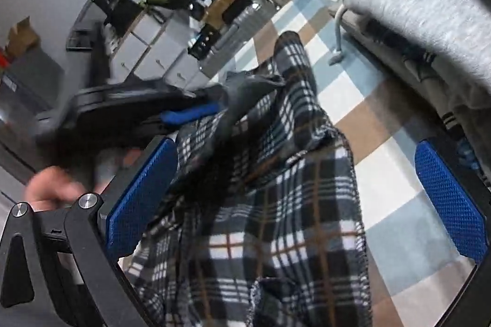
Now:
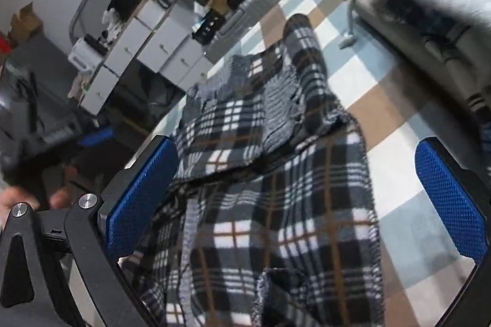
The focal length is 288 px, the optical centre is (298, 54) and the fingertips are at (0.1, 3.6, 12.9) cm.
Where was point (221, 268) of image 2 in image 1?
[216, 278]
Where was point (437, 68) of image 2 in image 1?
[418, 85]
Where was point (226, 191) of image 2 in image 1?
[221, 204]
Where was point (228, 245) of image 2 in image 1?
[223, 256]
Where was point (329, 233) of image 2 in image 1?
[318, 243]
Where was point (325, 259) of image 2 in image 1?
[314, 269]
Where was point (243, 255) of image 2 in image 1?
[237, 265]
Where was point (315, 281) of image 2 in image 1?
[306, 289]
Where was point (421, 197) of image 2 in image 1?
[408, 207]
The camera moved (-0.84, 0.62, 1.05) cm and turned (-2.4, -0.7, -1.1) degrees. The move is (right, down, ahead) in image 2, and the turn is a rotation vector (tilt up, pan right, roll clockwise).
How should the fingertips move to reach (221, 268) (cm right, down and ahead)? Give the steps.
Same point in image 1: (216, 278)
Lens distortion: too large to triangulate
Estimated depth: about 20.8 cm
Right of the camera: about -7.3 cm
Down from the camera: about 20.1 cm
From the fingertips = (right, down, depth) - fingertips = (-7.3, 20.1, 20.8) - (0.1, 3.6, 12.9) = (-7.4, 16.5, 7.9) cm
Would the fingertips close on that exact spot? no
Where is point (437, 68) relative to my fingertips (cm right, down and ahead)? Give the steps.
Same point in image 1: (418, 85)
Lens distortion: too large to triangulate
Estimated depth: about 19.4 cm
Right of the camera: about 10.2 cm
Down from the camera: about 1.0 cm
From the fingertips = (right, down, depth) - fingertips = (10.2, 1.0, 19.4) - (0.1, 3.6, 12.9) = (10.1, -2.6, 6.5) cm
Would the fingertips close on that exact spot? no
